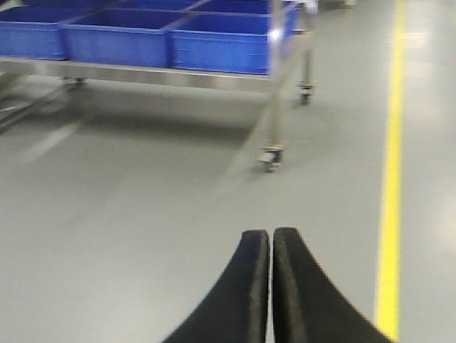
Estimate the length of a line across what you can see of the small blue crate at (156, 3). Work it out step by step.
Actual size ≈ 38.6 cm
Endpoints: (120, 2), (195, 5)
Size in the image = √((195 - 120)² + (5 - 2)²) = 75 px
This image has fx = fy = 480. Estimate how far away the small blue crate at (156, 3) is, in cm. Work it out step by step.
Distance = focal length · actual size / size in the image = 480 · 38.6 / 75 = 247.0 cm
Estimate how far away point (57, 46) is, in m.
2.11
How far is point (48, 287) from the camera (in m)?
1.40
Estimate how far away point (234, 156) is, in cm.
209.4
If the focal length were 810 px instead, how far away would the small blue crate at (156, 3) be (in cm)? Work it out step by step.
Distance = focal length · actual size / size in the image = 810 · 38.6 / 75 = 416.9 cm
